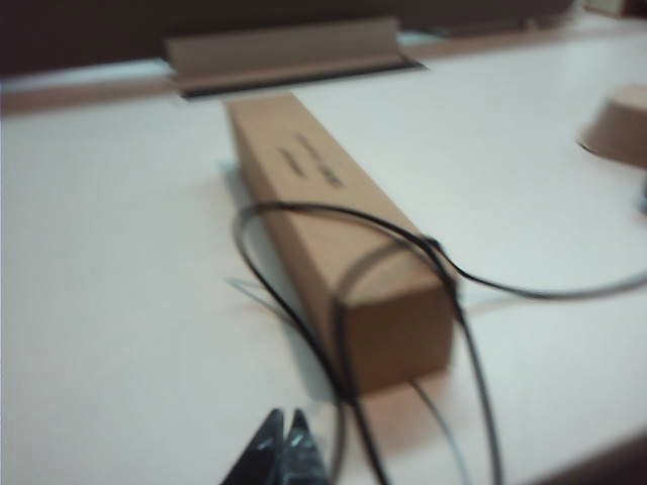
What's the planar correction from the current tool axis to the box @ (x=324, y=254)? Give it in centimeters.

right by 0.3 cm; down by 4.4 cm

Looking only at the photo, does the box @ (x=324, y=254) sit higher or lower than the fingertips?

higher

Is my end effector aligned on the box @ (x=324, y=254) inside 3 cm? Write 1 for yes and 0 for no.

0

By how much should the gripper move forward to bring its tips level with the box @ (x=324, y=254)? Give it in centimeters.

about 14.6 cm

